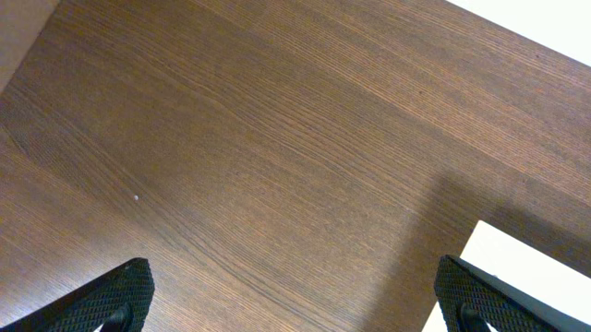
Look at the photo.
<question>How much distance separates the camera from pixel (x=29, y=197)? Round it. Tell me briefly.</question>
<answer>Measured from the camera, pixel (x=29, y=197) is 37 cm away.</answer>
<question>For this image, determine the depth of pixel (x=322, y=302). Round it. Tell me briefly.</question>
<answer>In camera coordinates, pixel (x=322, y=302) has a depth of 34 cm.</answer>
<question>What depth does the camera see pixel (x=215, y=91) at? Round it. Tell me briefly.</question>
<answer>Seen from the camera, pixel (x=215, y=91) lies at a depth of 37 cm.</answer>
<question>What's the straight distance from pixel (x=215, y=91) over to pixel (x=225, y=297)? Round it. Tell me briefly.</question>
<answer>The distance separating pixel (x=215, y=91) and pixel (x=225, y=297) is roughly 25 cm.</answer>
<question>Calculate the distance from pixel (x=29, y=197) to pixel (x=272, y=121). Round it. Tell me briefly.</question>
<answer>As the crow flies, pixel (x=29, y=197) to pixel (x=272, y=121) is 32 cm.</answer>
